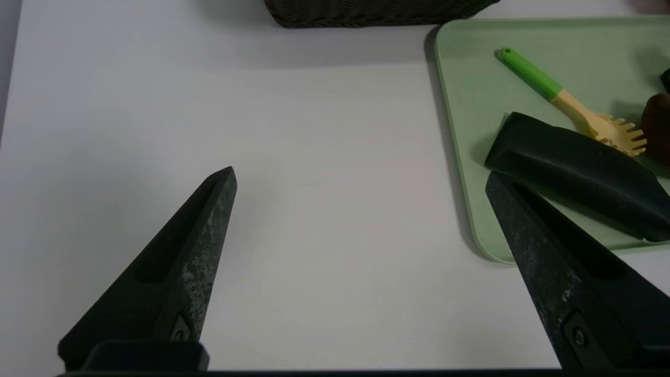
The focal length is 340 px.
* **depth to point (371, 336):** 28.8 cm
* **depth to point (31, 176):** 29.8 cm
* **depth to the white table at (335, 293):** 29.5 cm
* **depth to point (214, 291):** 28.7 cm
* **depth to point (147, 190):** 30.4 cm
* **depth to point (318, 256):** 30.2 cm
